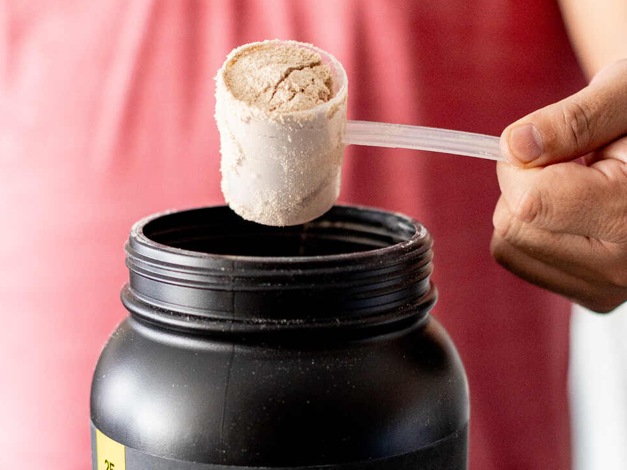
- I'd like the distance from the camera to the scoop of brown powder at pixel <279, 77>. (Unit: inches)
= 29.7
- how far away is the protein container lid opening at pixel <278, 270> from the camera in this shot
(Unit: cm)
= 72.9
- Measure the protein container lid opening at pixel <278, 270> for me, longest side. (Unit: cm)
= 12.0
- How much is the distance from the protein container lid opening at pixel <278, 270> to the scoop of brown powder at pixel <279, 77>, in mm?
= 84
